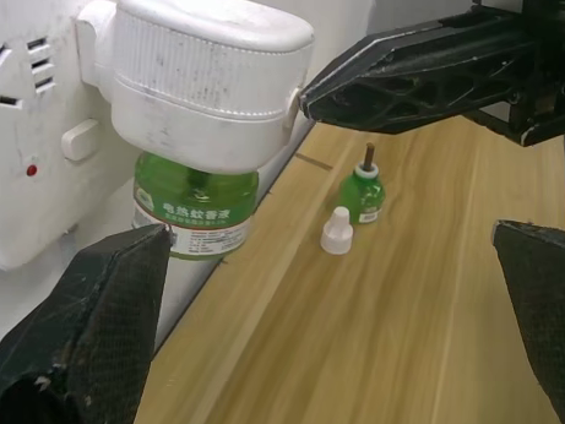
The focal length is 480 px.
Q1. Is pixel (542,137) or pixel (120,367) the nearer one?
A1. Pixel (120,367).

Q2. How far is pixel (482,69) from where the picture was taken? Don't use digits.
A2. Fourteen centimetres.

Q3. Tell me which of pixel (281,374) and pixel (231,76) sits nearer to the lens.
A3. Pixel (231,76).

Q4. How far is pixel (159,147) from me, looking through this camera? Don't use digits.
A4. Thirteen centimetres.

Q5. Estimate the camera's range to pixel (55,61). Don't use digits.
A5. Fourteen centimetres.

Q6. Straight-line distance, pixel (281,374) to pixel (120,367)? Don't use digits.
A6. Twenty-four centimetres.

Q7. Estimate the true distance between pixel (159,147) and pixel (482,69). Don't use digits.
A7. Nine centimetres.

